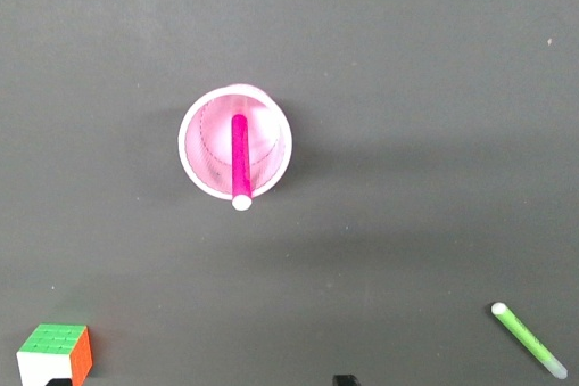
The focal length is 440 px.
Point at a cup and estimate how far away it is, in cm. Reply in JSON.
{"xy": [208, 146], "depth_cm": 42.8}
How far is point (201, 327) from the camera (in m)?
0.525
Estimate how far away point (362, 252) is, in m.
0.477
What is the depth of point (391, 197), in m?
0.453
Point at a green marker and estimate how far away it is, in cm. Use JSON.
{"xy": [528, 342], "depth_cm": 49.4}
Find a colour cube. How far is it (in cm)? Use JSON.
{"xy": [56, 356], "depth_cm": 48.4}
